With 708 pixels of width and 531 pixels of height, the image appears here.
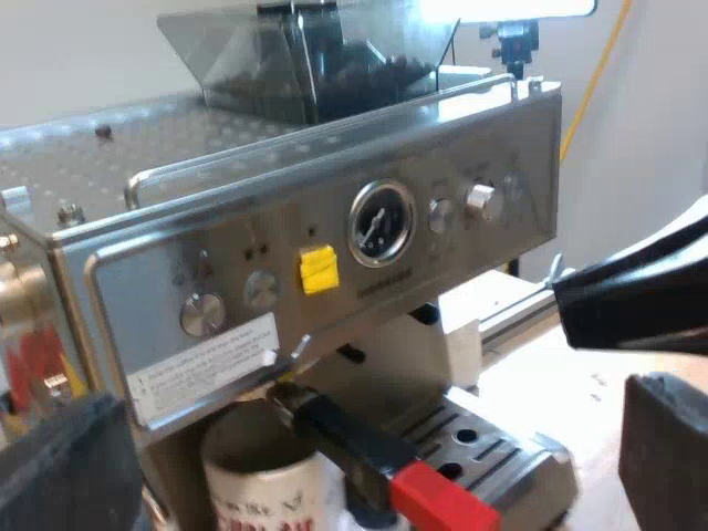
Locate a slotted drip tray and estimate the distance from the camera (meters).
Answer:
(487, 444), 0.516 meters

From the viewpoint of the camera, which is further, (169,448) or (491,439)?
(491,439)

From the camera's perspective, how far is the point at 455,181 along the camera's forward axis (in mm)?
363

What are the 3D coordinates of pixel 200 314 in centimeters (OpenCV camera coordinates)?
(-6.8, 1.4, 28.0)

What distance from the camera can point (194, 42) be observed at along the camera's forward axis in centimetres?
42.8

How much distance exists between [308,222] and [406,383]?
0.28 m

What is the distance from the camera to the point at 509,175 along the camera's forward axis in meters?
0.39

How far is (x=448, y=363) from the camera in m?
0.59

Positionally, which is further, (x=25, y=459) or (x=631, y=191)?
(x=631, y=191)

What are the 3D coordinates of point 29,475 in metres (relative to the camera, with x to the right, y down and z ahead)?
(-0.044, 0.025, 0.088)

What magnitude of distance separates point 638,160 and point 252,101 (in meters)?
1.35

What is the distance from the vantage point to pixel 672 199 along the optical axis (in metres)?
1.51

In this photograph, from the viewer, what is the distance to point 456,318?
65.2 cm

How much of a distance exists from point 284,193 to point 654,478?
0.21 m

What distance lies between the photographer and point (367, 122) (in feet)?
1.11

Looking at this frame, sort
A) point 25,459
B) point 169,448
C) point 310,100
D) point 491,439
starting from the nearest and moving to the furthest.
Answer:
point 25,459
point 310,100
point 169,448
point 491,439

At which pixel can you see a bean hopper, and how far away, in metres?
(310,56), 0.348 metres

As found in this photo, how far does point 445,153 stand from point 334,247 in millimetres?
83

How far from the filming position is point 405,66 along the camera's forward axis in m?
0.38

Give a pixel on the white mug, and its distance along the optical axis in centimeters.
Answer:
(266,476), 37.2 centimeters

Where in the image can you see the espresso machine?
(166, 238)
